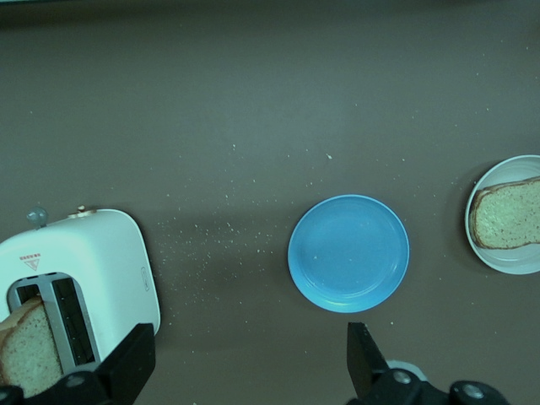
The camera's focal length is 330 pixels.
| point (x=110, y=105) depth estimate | 51 cm |
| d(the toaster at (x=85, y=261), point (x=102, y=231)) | 6 cm |
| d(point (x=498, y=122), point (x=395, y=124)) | 17 cm |
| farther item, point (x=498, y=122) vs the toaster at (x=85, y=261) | point (x=498, y=122) |
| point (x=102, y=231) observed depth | 43 cm |
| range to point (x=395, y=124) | 53 cm |
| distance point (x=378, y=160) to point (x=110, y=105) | 44 cm |
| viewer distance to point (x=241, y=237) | 54 cm |
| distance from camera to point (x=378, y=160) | 54 cm |
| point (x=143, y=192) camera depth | 53 cm |
